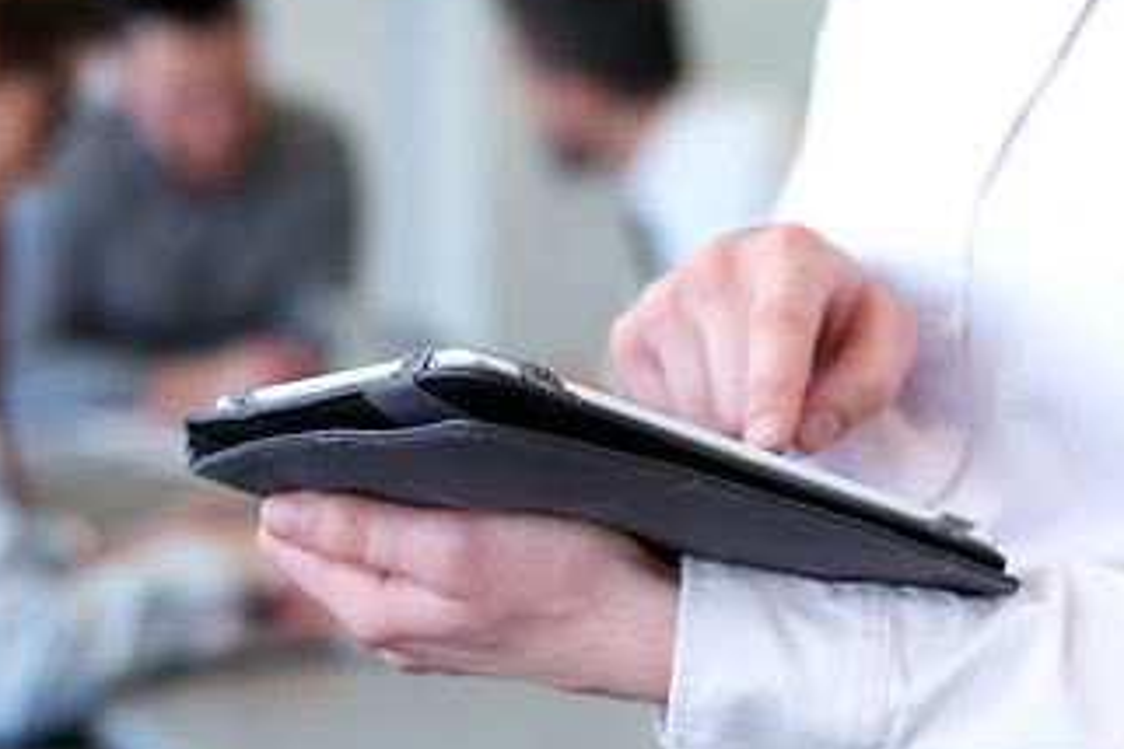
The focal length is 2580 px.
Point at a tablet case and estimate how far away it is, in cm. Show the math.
Pixel: (579, 474)
Endpoints: (194, 418), (999, 558)
Size in pixels = √((999 - 194)² + (558 - 418)²) = 817 px
Physical size ≈ 22.0 cm
Depth = focal length · physical size / size in pixels = 2580 · 22.0 / 817 = 69.5 cm
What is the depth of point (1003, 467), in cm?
84.7
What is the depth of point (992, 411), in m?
0.848
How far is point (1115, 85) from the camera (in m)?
0.817
